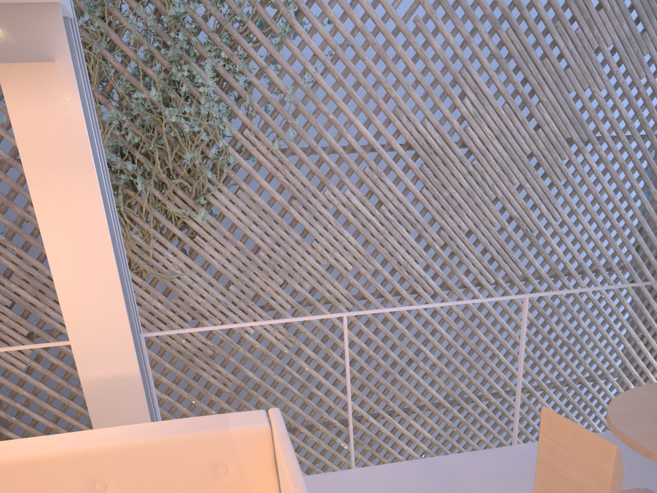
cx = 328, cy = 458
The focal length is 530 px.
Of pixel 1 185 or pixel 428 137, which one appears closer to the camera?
pixel 428 137

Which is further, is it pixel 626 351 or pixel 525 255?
pixel 626 351

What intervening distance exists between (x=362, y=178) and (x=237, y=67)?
0.79 m

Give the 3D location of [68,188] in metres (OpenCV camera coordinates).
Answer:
(-0.58, -0.61, 1.18)

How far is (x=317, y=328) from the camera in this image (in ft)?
10.3

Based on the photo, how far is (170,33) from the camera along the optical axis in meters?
2.36

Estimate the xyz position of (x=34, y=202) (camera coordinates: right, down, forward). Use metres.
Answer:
(-0.66, -0.57, 1.18)

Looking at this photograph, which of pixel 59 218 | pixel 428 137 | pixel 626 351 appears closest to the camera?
pixel 59 218

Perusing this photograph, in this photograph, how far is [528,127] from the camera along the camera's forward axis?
119 inches

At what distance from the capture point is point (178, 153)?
8.38 feet

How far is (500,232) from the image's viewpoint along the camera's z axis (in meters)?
3.27

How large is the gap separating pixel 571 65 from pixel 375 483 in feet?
9.61

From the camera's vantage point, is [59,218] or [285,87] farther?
[285,87]

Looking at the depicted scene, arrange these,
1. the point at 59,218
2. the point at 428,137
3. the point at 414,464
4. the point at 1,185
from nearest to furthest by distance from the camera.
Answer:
the point at 59,218, the point at 414,464, the point at 428,137, the point at 1,185

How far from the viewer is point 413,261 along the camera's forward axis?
122 inches

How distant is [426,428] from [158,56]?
11.3ft

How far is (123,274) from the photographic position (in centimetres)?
134

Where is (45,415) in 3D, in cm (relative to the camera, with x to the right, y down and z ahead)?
(-228, -35, 425)

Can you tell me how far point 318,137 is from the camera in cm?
277

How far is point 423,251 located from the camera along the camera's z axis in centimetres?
310

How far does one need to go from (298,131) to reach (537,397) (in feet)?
7.59

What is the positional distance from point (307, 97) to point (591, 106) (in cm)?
171

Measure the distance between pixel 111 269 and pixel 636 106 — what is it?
3458 millimetres
